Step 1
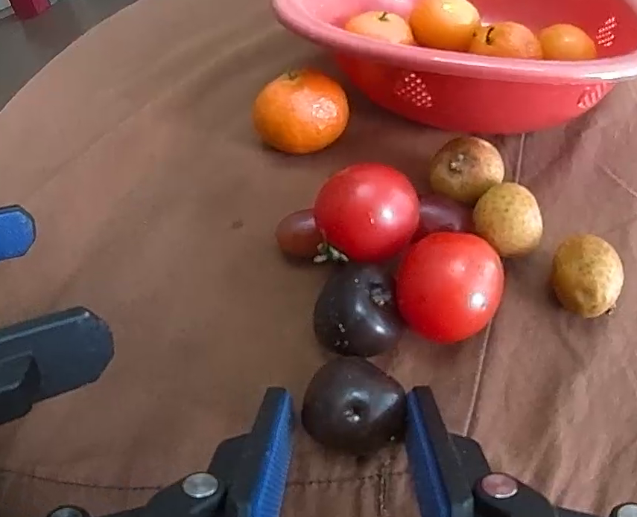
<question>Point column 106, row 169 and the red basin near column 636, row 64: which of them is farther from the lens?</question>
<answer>The more distant is point column 106, row 169.</answer>
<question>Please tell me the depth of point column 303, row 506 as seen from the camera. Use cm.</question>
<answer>11.3 cm, roughly.</answer>
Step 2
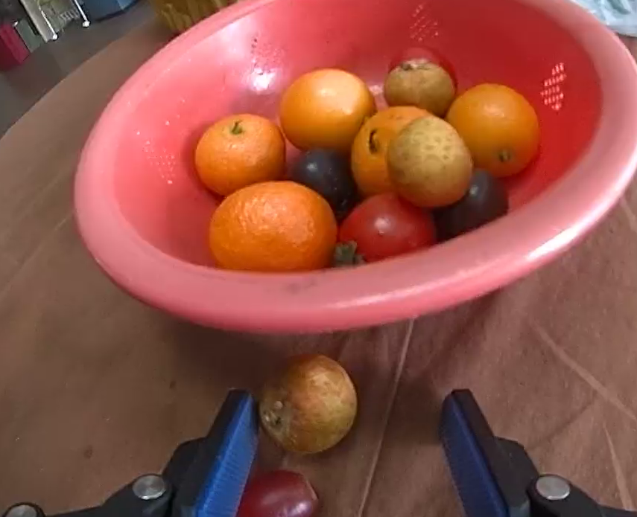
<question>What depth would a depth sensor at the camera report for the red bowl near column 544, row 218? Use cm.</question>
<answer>8.4 cm from the camera.</answer>
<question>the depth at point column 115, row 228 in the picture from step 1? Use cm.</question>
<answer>I'd estimate 19.0 cm.</answer>
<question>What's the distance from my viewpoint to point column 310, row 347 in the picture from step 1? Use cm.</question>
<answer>It's roughly 14.3 cm from the lens.</answer>
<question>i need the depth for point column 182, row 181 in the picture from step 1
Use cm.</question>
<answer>The camera is 20.1 cm from point column 182, row 181 in the picture from step 1.</answer>
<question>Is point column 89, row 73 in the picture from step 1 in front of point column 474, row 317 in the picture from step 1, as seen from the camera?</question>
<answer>No</answer>
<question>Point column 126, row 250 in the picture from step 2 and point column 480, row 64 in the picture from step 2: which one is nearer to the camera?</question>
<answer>The nearer one is point column 126, row 250 in the picture from step 2.</answer>
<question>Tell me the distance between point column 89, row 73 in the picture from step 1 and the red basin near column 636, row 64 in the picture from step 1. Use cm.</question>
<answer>My estimate is 34.7 cm.</answer>
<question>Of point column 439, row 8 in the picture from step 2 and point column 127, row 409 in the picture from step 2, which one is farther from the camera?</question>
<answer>My answer is point column 439, row 8 in the picture from step 2.</answer>
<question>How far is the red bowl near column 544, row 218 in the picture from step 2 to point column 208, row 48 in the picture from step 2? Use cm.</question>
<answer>I'd say 17.2 cm.</answer>
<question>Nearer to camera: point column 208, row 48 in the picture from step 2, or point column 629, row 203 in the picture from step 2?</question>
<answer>Point column 629, row 203 in the picture from step 2 is closer to the camera.</answer>
